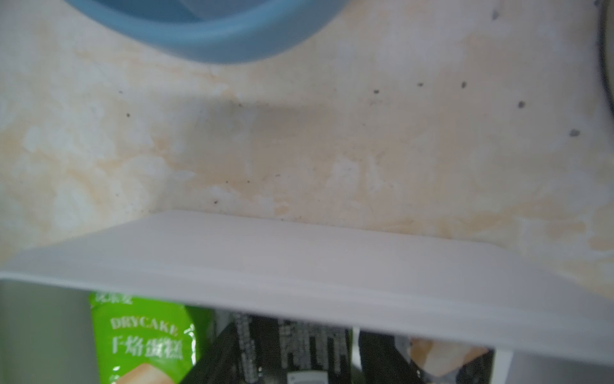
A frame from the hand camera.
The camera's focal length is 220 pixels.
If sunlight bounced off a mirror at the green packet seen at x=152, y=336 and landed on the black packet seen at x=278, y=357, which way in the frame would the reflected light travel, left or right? Right
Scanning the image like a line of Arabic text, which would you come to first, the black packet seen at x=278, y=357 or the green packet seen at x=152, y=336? The black packet
